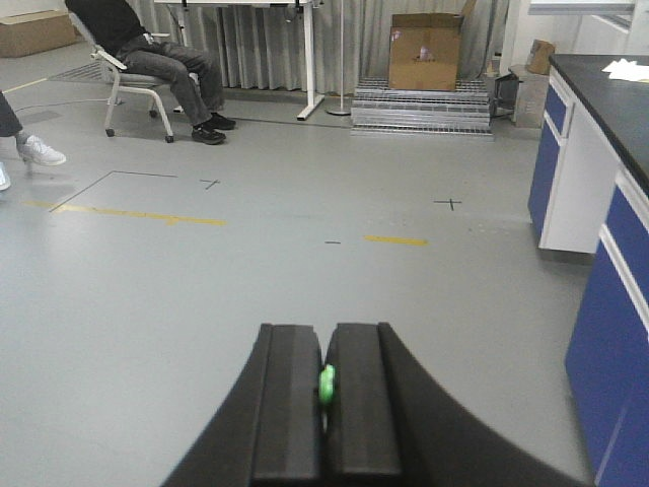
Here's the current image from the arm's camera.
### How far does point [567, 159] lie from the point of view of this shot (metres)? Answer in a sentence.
From where the picture was taken, point [567, 159] is about 1.772m away.

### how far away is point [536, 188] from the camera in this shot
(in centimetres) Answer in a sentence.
Along the camera's viewing axis, point [536, 188] is 210.2cm out.

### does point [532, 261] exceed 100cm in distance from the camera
yes

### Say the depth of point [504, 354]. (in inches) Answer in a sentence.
Point [504, 354] appears at a camera distance of 61.4in.

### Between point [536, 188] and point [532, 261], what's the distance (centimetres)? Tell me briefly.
Straight-line distance, point [536, 188] to point [532, 261]: 31.4cm.

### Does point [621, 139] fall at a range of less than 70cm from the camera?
no

